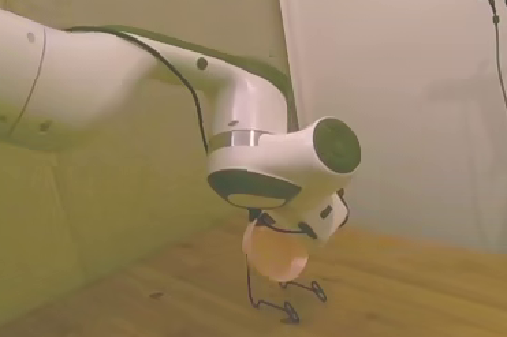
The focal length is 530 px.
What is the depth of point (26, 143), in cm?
46.0
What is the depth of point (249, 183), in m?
0.601
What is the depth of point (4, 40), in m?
0.418
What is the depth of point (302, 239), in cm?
80.2
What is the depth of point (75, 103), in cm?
45.4
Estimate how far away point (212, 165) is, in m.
0.612
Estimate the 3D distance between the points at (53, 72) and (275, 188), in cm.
26.3
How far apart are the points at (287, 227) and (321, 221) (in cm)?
8.9
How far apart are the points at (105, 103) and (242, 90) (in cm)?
18.4
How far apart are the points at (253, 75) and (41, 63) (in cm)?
24.6
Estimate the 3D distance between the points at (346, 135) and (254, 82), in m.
0.127
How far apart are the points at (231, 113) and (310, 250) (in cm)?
28.1
